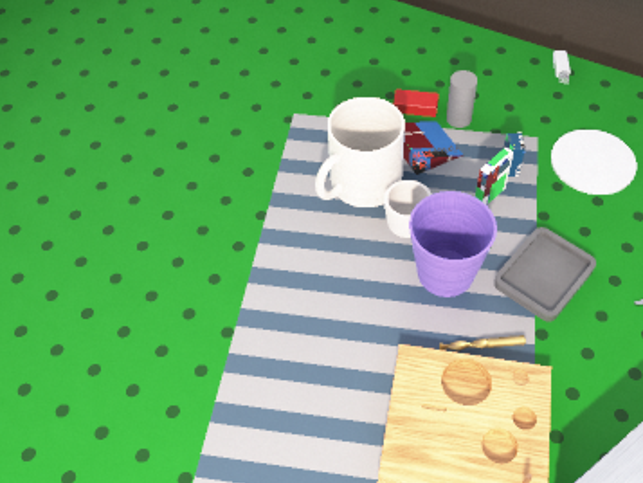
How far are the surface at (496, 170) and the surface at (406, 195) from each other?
10.7 centimeters
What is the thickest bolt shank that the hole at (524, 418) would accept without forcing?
2.3 centimeters
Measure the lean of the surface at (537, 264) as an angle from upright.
90°
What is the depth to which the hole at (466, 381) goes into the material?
1.8 centimeters
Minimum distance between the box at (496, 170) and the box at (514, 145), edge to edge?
1.4 centimeters
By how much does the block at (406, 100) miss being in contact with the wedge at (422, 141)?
0.7 centimeters
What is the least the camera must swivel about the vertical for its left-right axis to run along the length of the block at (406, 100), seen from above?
11°
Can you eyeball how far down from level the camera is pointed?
55°
